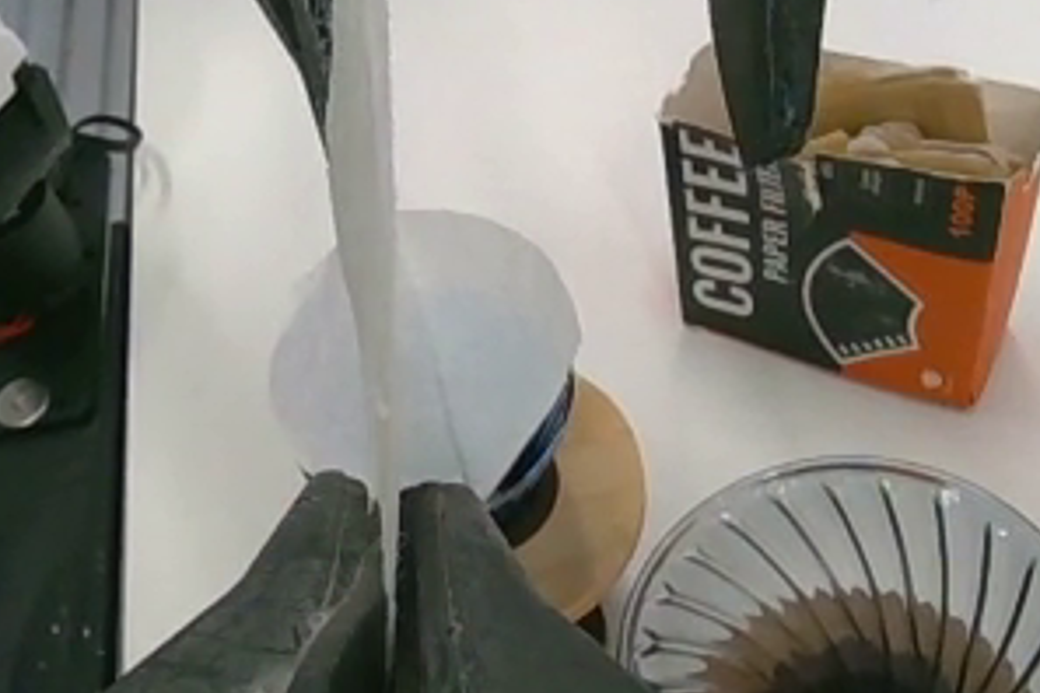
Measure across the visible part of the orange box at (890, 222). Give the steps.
Real span ≈ 14.0 cm
Opposite edges: (667, 170), (1025, 254)
Span in pixels = √((1025 - 667)² + (254 - 170)²) = 368 px
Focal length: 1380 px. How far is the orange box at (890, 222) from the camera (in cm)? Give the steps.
Distance from the camera = focal length · real span / span in pixels = 1380 · 14.0 / 368 = 52.5 cm
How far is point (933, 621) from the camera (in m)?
0.363
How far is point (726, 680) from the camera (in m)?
0.369
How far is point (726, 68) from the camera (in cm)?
21.7
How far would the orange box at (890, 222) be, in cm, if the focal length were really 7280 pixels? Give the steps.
Distance from the camera = focal length · real span / span in pixels = 7280 · 14.0 / 368 = 277.0 cm
